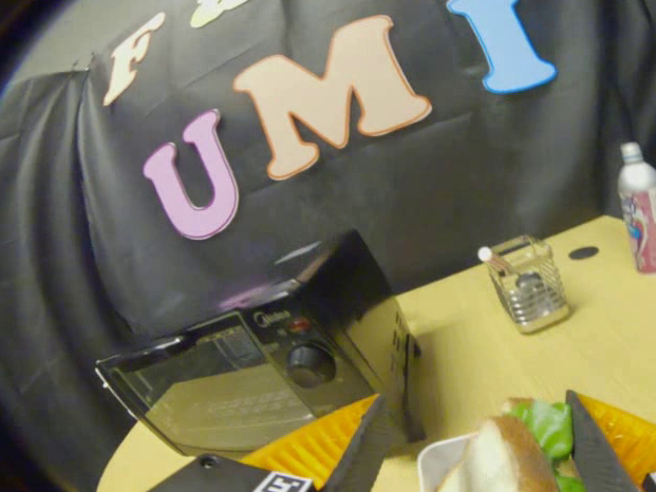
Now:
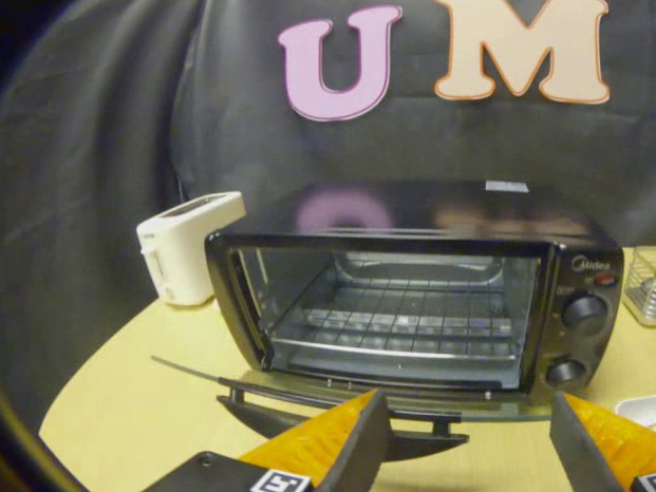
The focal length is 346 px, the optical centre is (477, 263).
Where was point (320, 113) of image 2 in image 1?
[201, 231]
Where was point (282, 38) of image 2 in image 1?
[146, 171]
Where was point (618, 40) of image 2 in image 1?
[416, 45]
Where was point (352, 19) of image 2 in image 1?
[186, 135]
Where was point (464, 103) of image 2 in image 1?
[301, 176]
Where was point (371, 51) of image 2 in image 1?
[211, 159]
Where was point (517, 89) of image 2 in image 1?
[338, 141]
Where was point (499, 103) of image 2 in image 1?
[331, 162]
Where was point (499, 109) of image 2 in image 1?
[334, 167]
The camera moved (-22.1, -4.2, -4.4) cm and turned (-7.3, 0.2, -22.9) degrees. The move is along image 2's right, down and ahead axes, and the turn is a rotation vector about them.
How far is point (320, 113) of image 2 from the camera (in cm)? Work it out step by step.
Match in image 1: (201, 231)
Lens distortion: too large to triangulate
Estimated depth ≈ 65.5 cm
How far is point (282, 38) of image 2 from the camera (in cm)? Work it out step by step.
Match in image 1: (146, 171)
Lens distortion: too large to triangulate
Estimated depth ≈ 54.8 cm
